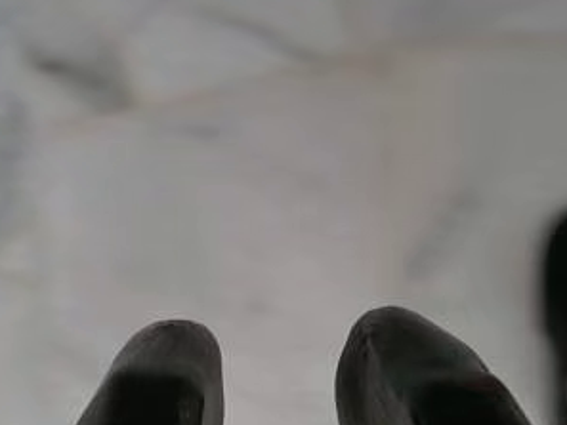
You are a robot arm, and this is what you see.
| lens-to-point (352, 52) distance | 26.0 inches |
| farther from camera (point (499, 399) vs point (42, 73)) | point (42, 73) |
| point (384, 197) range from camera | 25.8 inches |
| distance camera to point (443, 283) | 25.4 inches |
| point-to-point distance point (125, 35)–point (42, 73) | 3.5 inches |
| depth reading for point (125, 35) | 28.3 inches |
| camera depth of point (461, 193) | 25.3 inches |
